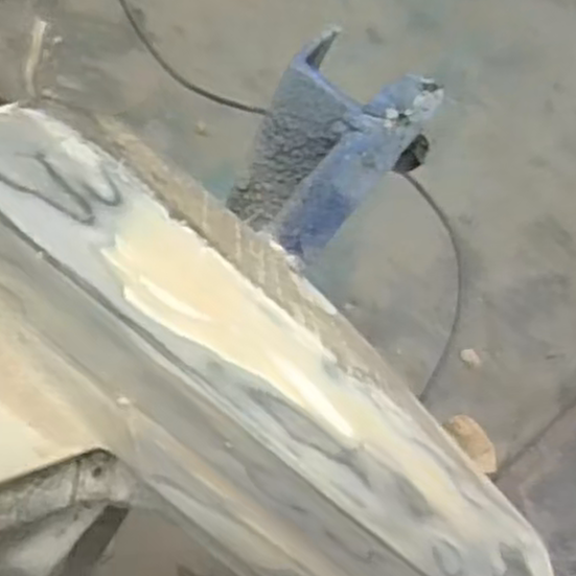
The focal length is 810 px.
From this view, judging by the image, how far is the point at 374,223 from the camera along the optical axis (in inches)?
53.08

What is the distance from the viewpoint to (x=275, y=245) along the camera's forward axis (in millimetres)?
342

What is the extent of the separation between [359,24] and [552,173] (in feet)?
1.326

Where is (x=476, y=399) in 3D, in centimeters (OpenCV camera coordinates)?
(30.3, 18.2, 130.7)

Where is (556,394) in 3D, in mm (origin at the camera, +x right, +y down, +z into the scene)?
(428, 171, 1294)

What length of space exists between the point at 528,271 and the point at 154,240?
1121mm

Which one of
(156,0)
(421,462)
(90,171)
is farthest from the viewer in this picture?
(156,0)

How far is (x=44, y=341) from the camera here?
0.800 ft

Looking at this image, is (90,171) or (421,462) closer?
(90,171)

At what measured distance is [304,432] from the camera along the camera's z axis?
0.257 metres

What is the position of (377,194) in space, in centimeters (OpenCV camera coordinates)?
(14.9, -15.5, 135.2)

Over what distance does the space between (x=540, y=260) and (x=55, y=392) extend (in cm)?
122.5

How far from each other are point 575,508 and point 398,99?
1122mm

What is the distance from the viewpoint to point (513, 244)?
4.260ft

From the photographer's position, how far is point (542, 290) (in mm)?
1281

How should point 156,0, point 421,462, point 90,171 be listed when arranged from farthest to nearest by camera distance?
1. point 156,0
2. point 421,462
3. point 90,171

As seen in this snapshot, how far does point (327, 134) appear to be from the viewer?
0.363 m

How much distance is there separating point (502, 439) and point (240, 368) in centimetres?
114.2

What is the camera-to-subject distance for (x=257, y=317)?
26.3cm

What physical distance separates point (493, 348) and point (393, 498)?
1064 millimetres

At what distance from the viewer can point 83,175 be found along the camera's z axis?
235mm
